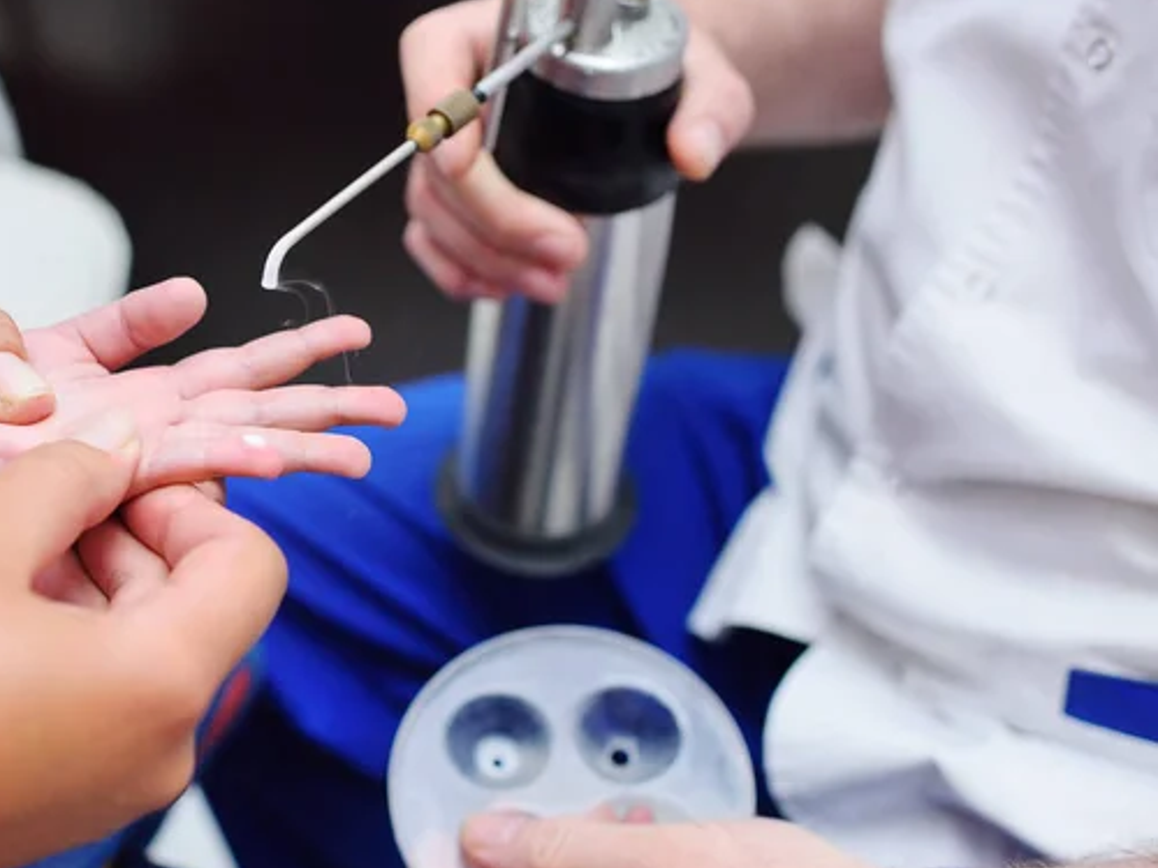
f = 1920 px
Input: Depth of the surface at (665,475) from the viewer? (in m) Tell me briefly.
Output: 0.90 meters.
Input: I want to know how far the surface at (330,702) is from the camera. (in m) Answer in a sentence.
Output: It's 0.84 meters away.
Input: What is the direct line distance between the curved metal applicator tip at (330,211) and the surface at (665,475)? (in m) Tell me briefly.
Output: Looks like 0.30 meters.
